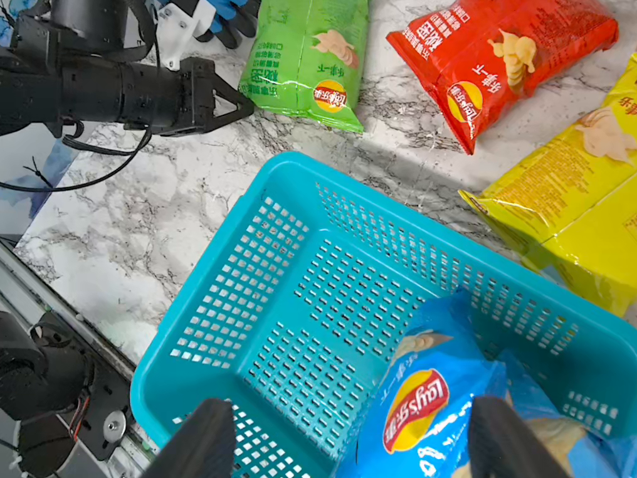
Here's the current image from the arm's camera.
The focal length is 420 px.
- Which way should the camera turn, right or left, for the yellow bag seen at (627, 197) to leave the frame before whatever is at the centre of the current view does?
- Left.
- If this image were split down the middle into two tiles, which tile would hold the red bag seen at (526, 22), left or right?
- Right.
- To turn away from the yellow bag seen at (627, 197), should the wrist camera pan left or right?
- Left.
